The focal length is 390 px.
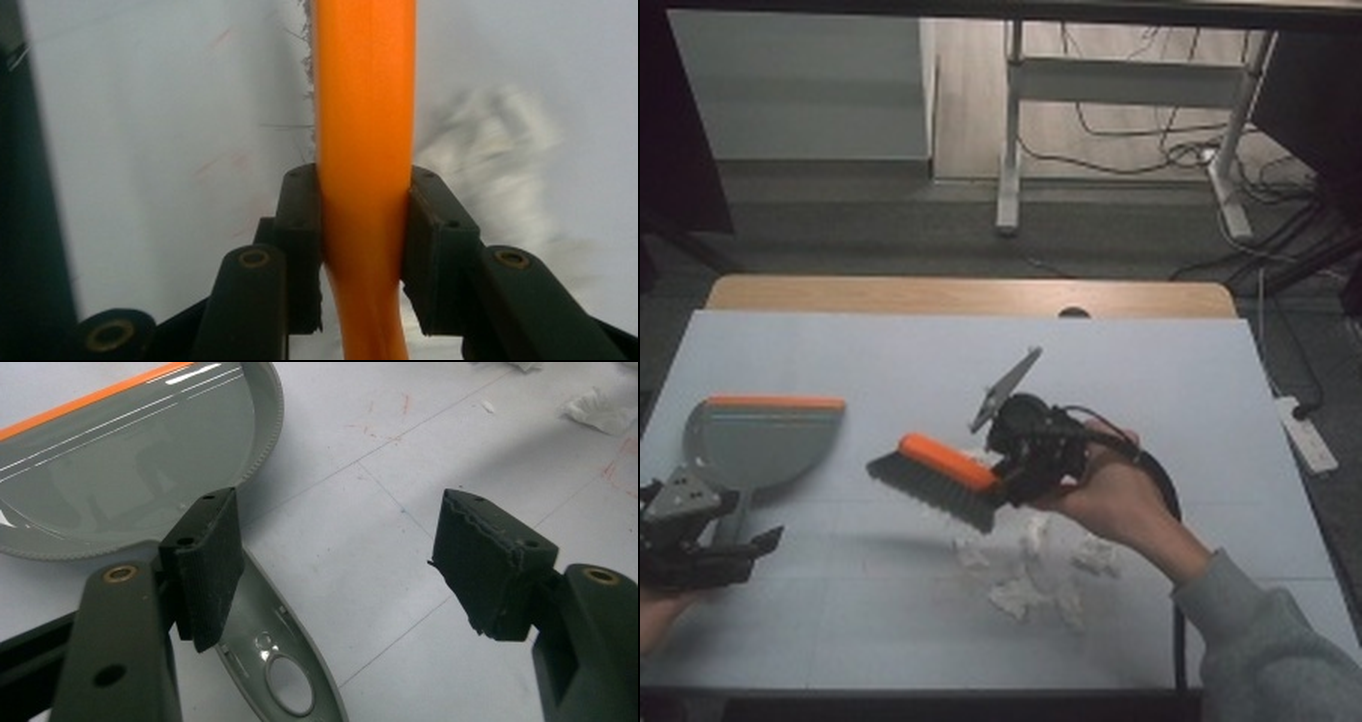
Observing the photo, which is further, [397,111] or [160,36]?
[160,36]

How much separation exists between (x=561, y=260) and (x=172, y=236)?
206 mm

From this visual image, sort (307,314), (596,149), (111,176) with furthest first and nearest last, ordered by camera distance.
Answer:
1. (111,176)
2. (596,149)
3. (307,314)

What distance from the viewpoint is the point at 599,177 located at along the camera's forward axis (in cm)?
20.1

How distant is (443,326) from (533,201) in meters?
0.152

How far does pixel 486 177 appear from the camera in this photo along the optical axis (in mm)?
205

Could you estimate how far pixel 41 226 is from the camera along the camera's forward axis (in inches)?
8.86

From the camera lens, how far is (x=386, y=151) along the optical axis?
0.287 ft

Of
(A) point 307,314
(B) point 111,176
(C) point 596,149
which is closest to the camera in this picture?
(A) point 307,314

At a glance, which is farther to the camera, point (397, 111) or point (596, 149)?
point (596, 149)

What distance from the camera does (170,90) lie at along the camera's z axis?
232 millimetres

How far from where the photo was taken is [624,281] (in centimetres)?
19.2

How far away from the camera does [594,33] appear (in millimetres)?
214

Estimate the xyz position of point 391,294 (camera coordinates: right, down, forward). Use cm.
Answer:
(1.8, 2.8, 9.5)

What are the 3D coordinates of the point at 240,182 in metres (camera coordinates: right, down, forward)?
(-0.043, 0.001, 0.219)

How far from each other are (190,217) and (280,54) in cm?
10.7

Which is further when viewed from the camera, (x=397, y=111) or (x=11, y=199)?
(x=11, y=199)

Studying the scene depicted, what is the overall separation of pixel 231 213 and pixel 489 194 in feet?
0.456

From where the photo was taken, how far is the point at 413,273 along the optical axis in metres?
0.087

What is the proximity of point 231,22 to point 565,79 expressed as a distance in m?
0.194

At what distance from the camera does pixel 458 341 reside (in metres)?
0.194

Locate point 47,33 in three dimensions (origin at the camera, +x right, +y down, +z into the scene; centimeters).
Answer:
(-17.1, -9.2, 24.4)

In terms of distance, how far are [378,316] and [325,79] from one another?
5.8 cm
